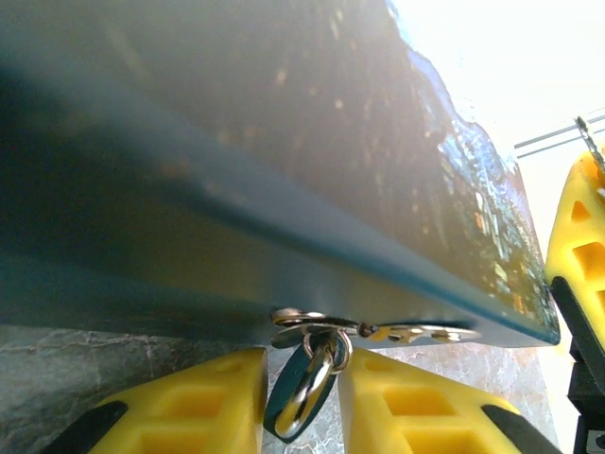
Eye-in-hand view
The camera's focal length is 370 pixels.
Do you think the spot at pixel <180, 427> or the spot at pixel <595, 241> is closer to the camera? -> The spot at pixel <180, 427> is closest.
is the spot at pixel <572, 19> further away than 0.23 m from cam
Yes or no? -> Yes.
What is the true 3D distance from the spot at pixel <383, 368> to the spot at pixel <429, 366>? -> About 0.154 m, straight-line.
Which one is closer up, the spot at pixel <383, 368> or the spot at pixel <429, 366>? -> That would be the spot at pixel <383, 368>.
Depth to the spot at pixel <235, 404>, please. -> Approximately 0.064 m.
